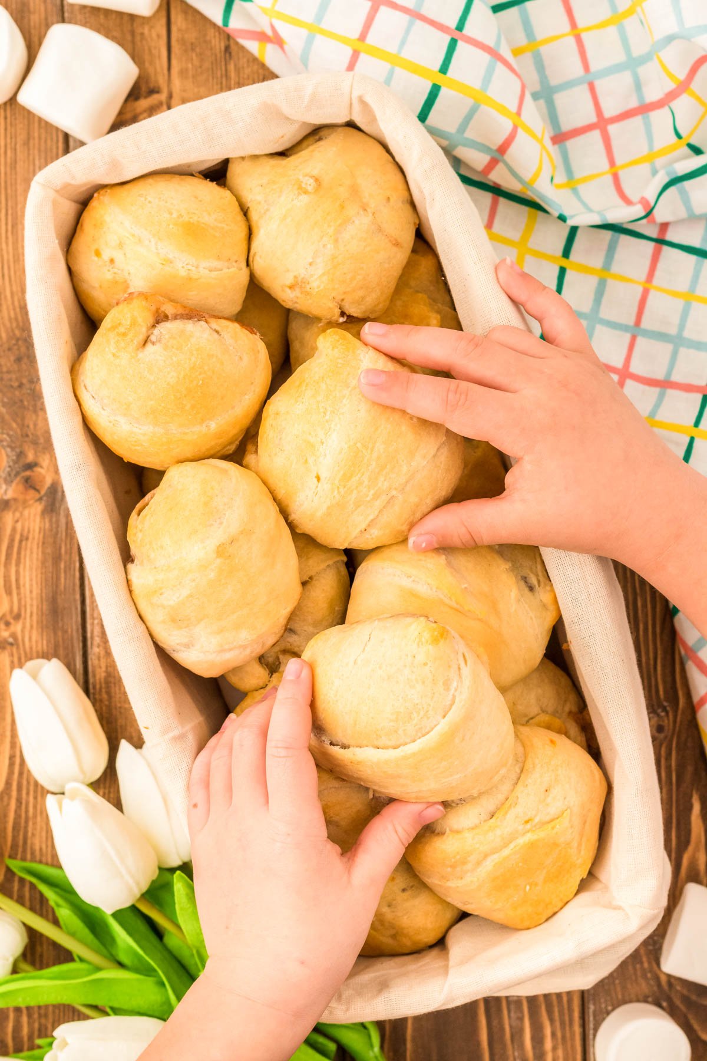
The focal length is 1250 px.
How much is the width of the marshmallow @ (79, 81)? Roughly is fine. Tell me briefly.
Roughly 4 centimeters.
the golden brown roll @ (352, 451) how wide
Roughly is fine. Answer in a sentence.
I'd put it at 7 centimeters.
Work out how far the golden brown roll @ (352, 451) is from the beige cloth basket liner @ (191, 697). Roughly is fine. Tell me briefly.
~11 centimeters
Measure longest side of the beige cloth basket liner. Roughly is fine. Answer in a sentence.
That's around 34 centimeters.
